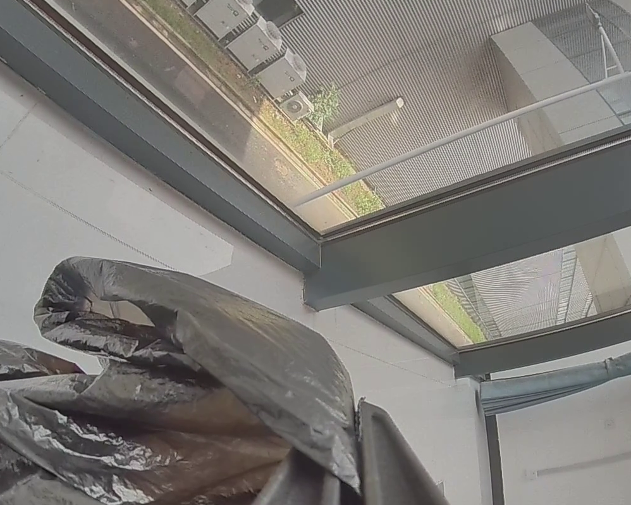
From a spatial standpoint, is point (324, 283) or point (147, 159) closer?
point (147, 159)

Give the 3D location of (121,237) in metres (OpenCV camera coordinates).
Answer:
(-0.283, -0.020, 0.444)

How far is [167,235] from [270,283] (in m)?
0.251

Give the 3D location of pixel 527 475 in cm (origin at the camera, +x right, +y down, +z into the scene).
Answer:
(162.1, 177.0, 196.9)

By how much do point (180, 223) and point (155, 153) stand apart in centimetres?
12.4

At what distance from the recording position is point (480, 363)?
5.734 ft

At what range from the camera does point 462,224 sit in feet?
2.034

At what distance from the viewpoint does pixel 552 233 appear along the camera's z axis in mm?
505

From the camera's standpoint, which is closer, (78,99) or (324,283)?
(78,99)

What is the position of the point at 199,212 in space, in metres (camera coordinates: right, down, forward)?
(-0.212, -0.072, 0.585)

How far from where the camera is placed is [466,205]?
631mm

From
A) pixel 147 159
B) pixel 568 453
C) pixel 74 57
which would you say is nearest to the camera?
pixel 74 57

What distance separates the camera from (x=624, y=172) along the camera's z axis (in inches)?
17.70

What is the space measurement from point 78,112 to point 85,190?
0.382 ft

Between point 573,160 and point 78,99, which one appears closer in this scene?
point 78,99

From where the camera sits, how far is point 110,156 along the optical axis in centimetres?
45.2

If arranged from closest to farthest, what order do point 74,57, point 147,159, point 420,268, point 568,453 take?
point 74,57, point 147,159, point 420,268, point 568,453

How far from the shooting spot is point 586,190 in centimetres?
48.8

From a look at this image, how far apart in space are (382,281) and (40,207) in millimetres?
602

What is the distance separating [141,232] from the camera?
47.5cm

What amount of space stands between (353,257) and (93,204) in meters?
0.524

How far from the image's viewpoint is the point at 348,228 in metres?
0.783

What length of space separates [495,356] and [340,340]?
1.339 meters
